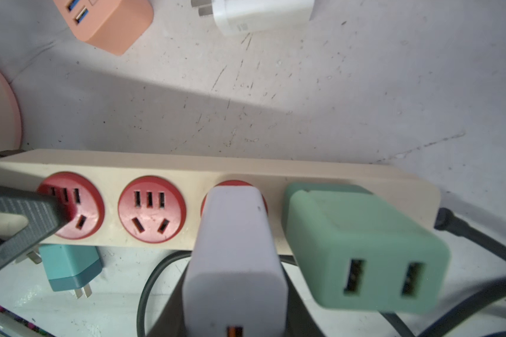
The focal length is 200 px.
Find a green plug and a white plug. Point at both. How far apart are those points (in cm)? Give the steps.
Green plug: at (341, 243), depth ≈ 6.7 cm
White plug: at (234, 285), depth ≈ 6.0 cm
Gap across the image ≈ 3.7 cm
Depth gap = 6.7 − 6.0 = 0.7 cm
Total distance = √(gap across the image² + depth gap²) = √(3.7² + 0.7²) = 3.8 cm
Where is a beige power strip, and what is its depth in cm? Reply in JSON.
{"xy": [110, 170], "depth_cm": 10.5}
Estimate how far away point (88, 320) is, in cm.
23.0
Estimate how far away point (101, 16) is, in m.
0.131
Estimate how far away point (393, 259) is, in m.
0.066
